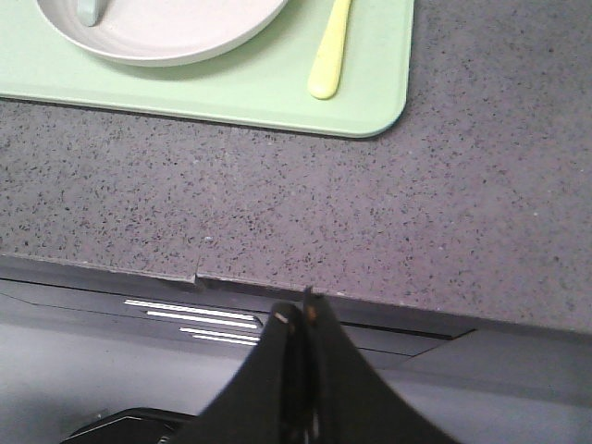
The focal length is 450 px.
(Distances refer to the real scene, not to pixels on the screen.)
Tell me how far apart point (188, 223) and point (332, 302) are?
4.42 inches

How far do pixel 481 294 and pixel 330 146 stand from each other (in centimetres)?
14.2

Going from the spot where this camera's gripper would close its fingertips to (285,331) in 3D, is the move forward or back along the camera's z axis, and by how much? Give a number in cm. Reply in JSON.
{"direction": "back", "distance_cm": 2.1}

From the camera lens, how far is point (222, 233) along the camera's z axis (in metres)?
0.310

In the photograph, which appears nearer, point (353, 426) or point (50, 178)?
point (353, 426)

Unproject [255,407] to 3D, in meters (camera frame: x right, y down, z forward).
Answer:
(-0.006, 0.030, 0.070)

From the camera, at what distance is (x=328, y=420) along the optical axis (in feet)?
0.215

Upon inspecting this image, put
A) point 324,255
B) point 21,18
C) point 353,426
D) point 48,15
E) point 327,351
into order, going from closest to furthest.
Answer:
point 353,426
point 327,351
point 324,255
point 48,15
point 21,18

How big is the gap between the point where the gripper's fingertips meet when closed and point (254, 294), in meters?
0.211

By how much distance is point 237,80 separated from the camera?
0.355 meters

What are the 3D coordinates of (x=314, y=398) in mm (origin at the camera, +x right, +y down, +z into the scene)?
(4, 36, 87)

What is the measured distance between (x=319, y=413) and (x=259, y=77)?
0.318 metres

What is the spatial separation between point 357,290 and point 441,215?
3.05 inches

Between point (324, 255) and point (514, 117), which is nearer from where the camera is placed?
point (324, 255)

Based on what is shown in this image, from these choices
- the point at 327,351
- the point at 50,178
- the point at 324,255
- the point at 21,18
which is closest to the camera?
the point at 327,351

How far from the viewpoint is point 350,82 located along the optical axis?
1.149ft

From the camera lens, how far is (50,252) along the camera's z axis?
1.019 feet

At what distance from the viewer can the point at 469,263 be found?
0.294m

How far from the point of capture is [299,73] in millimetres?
356

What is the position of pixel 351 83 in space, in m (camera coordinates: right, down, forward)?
(0.044, -0.098, 0.350)

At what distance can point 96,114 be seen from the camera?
0.352 meters

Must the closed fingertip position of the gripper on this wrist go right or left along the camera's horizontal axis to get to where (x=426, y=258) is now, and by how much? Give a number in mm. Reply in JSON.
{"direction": "right", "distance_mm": 84}

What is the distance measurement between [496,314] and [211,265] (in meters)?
0.182

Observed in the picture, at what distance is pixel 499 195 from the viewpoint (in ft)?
1.020

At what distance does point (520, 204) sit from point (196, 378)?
88.2 cm

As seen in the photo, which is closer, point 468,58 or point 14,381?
point 468,58

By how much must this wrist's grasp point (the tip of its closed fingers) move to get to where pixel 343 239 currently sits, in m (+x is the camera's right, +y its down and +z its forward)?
(0.031, -0.013, 0.188)
